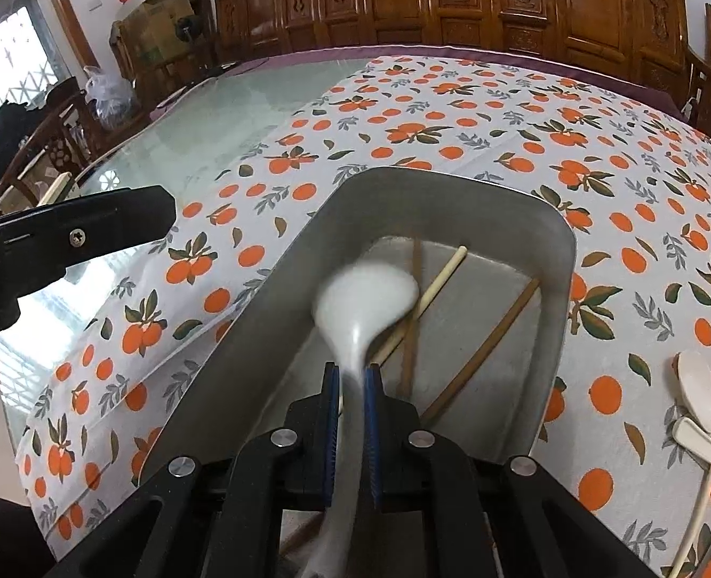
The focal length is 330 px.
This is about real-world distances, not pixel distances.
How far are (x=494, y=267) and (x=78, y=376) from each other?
0.330m

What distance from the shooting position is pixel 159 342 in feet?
0.664

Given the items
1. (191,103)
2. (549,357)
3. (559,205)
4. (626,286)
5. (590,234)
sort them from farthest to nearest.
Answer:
(191,103), (559,205), (590,234), (626,286), (549,357)

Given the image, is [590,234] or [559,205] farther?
[559,205]

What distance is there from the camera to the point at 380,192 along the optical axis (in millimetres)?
183

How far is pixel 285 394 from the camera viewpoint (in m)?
0.162

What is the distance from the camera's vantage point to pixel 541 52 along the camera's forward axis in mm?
725

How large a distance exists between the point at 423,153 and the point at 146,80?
65.80 inches

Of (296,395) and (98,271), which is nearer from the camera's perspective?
(296,395)

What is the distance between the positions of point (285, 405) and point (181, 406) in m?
0.060

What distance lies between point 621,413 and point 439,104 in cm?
35.0

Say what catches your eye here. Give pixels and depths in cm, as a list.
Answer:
- metal tray (560, 265): 13.4 cm
- chopsticks (481, 355): 15.3 cm
- white ladle (364, 301): 16.2 cm

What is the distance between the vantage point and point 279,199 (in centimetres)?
26.9

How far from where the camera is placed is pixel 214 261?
0.786 ft

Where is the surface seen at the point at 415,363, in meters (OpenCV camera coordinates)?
(0.030, 0.037, 0.159)

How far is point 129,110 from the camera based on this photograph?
1.223 m

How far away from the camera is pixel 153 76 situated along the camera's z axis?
115.1 centimetres

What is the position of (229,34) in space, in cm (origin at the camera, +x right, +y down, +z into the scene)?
(-66.8, -137.1, 127.4)
